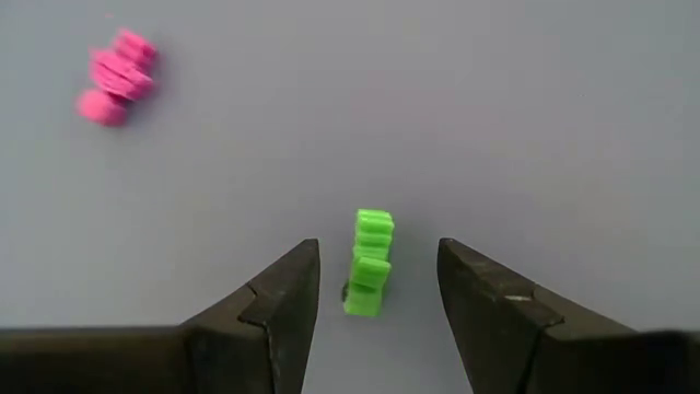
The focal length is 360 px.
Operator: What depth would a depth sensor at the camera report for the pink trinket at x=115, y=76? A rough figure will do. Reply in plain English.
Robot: The pink trinket at x=115, y=76 sits about 124 mm away.
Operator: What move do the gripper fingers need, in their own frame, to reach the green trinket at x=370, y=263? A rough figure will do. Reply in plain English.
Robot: Shift 4 mm left, 1 mm down and 2 mm back.
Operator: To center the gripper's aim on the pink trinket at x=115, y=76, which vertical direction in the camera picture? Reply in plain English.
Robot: It's up.
